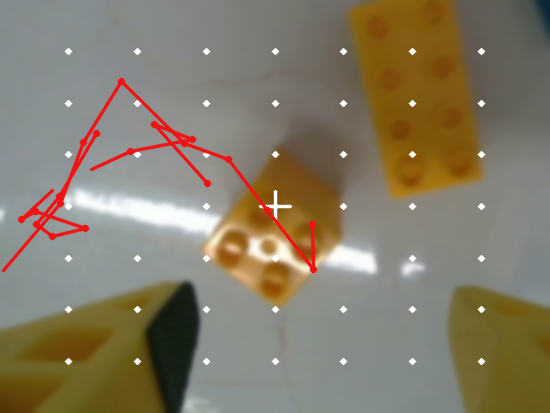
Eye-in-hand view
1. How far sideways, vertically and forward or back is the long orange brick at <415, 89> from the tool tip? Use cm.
right: 2.9 cm, up: 2.8 cm, forward: 6.1 cm
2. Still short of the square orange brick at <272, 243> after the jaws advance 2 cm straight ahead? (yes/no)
yes
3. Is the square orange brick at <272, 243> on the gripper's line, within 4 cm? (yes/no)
yes
